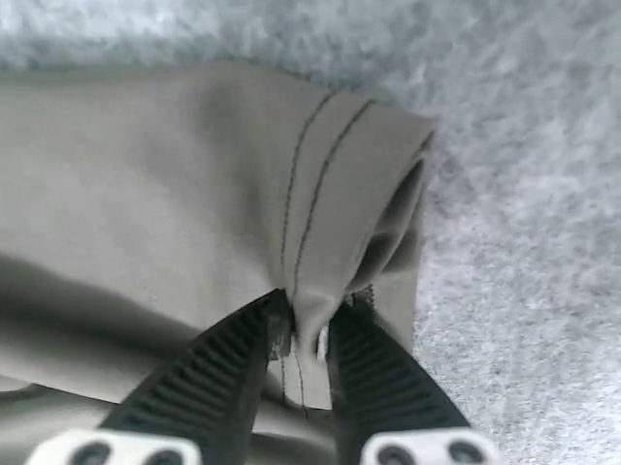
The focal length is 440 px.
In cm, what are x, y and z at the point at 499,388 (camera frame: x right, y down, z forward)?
(7.0, 6.1, 17.1)

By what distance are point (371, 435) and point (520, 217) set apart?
7.0cm

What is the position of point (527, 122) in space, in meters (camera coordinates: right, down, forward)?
(0.046, -0.025, 0.098)

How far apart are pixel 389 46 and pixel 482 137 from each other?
3.1 centimetres

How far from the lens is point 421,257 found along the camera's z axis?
0.408 feet

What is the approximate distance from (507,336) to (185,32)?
0.133m

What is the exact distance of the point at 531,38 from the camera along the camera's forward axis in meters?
0.086

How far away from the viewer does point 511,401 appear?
0.581ft

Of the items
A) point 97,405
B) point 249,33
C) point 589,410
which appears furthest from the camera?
point 589,410

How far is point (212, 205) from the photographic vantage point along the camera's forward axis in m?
0.109

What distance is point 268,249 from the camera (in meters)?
0.117

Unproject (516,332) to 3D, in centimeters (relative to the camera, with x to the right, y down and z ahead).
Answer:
(6.6, 3.4, 14.8)

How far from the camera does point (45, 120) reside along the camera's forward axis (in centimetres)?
9.0

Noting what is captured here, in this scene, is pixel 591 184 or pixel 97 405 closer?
pixel 591 184

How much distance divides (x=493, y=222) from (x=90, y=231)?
0.344 ft

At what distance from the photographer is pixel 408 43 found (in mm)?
87

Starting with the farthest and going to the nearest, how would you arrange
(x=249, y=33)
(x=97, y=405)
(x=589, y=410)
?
(x=589, y=410) > (x=97, y=405) > (x=249, y=33)

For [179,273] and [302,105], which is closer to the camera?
[302,105]

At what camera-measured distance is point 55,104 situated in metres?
0.088

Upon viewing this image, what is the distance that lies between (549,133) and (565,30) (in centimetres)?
2.2

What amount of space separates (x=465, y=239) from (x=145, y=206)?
0.278 feet

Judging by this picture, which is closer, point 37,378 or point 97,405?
point 37,378

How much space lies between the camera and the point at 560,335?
0.149 meters
